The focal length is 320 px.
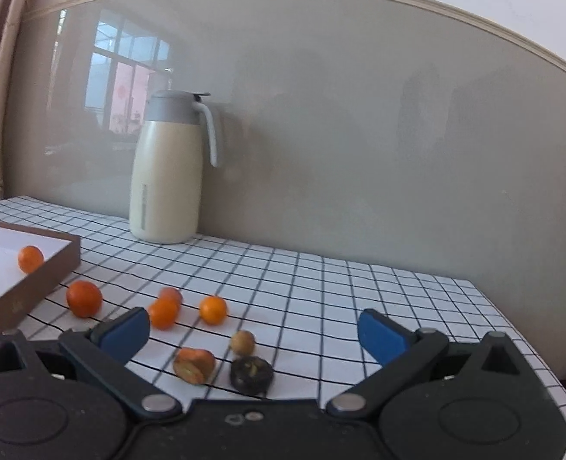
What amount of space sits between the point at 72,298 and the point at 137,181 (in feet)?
0.969

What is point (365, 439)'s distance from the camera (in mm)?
48

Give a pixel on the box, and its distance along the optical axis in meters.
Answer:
(24, 299), 0.262 meters

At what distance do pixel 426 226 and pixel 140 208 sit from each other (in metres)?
0.551

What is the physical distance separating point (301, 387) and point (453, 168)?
52.4 cm

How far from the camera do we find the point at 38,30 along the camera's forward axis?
59.0 centimetres

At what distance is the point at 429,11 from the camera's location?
20.06 inches

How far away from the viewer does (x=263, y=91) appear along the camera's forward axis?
23.19 inches

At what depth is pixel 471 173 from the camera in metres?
0.578

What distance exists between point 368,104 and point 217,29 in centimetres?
34.3

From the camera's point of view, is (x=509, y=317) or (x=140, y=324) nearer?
(x=140, y=324)

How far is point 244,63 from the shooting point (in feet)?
1.900

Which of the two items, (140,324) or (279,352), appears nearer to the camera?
(140,324)

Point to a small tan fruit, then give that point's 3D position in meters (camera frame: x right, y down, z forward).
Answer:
(242, 342), at (-0.038, 0.109, 0.296)

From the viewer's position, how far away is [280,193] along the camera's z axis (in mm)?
631

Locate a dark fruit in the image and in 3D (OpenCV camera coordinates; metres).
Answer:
[252,374], at (-0.024, 0.121, 0.251)

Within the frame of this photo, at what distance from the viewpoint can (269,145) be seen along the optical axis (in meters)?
0.613

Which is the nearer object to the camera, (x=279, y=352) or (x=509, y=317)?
(x=279, y=352)

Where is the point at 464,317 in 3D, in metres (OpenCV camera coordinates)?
(0.298, 0.139, 0.451)

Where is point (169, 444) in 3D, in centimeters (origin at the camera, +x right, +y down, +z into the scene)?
(-1.9, 3.7, 4.4)

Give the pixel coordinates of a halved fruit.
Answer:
[194, 365]
